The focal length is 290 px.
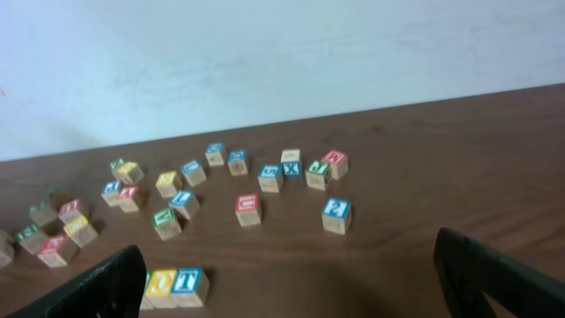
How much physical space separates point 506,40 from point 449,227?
0.393 metres

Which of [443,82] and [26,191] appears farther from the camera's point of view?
[26,191]

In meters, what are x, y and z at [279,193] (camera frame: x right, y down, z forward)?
(-0.001, 0.055, 0.448)

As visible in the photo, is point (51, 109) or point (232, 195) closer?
point (232, 195)

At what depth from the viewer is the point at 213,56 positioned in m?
0.555

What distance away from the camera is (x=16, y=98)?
2.086 ft

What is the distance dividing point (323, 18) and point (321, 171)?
279 millimetres

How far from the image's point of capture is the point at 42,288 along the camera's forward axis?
0.385m

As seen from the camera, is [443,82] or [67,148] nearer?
[443,82]

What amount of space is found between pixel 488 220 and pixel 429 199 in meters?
0.068

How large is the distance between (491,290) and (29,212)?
636 millimetres

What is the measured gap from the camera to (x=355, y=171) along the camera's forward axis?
0.455m

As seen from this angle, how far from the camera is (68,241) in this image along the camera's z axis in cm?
41.6

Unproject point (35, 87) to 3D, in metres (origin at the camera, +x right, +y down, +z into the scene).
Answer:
(-0.531, -0.154, 0.617)

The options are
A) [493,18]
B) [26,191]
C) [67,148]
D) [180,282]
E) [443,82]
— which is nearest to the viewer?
[180,282]

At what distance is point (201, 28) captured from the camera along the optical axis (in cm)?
52.7

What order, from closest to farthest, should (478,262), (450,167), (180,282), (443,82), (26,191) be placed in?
(478,262)
(180,282)
(450,167)
(443,82)
(26,191)

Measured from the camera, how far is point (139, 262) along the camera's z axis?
0.292 ft

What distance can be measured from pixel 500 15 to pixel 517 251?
40.9cm

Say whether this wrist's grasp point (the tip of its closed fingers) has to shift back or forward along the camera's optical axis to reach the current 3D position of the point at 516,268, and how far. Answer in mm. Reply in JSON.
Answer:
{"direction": "back", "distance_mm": 30}

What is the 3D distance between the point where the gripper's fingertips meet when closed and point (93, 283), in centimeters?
5.2

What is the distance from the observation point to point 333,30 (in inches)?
20.30

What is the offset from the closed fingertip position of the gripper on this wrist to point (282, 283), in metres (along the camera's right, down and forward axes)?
(0.003, 0.108, 0.232)

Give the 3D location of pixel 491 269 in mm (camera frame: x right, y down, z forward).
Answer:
(51, 27, 69)

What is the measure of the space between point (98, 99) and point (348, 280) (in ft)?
2.049

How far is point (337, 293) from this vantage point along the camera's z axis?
305 millimetres

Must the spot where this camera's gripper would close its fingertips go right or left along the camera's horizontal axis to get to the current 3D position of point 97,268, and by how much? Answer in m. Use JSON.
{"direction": "left", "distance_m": 0.047}
